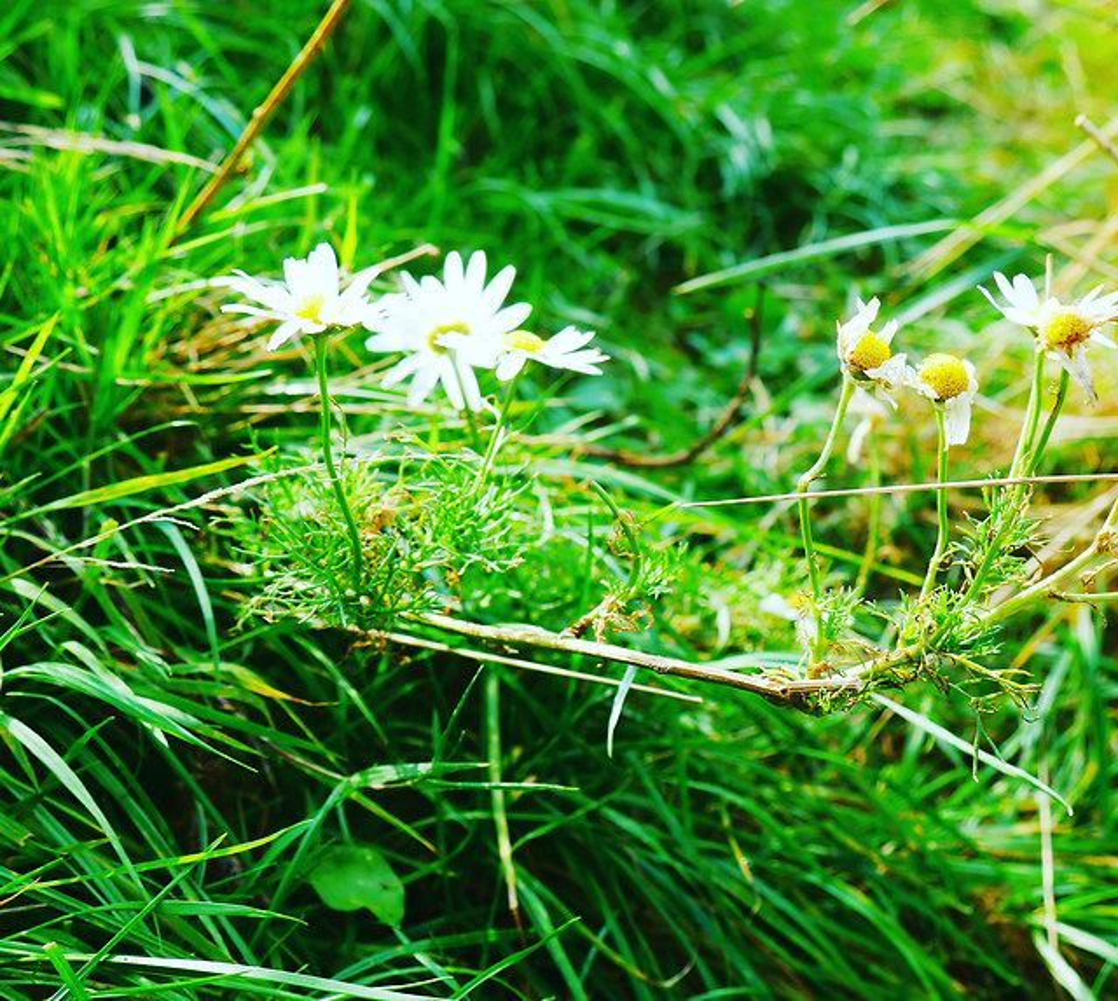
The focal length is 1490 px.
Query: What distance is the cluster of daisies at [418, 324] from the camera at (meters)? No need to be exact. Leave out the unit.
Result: 0.29
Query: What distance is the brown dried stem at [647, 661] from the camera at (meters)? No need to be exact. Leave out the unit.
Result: 0.31
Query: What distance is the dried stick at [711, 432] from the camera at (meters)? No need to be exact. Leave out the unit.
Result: 0.46
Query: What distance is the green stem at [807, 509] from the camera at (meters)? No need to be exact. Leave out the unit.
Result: 0.30
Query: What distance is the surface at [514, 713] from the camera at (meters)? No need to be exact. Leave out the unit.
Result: 0.39
